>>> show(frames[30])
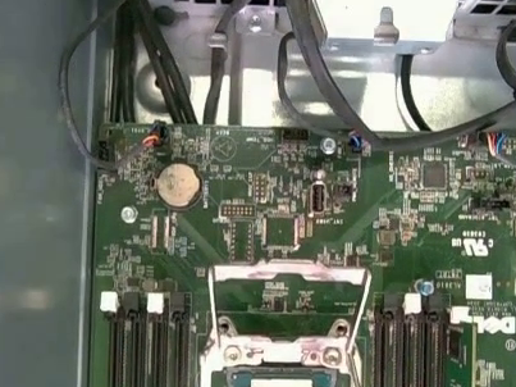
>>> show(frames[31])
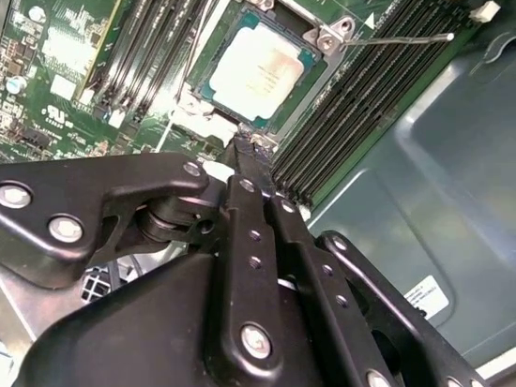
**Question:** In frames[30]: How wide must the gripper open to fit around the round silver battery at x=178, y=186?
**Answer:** 1.9cm

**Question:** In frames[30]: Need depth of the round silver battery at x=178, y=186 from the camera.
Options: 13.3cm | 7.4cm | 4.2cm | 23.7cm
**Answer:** 23.7cm

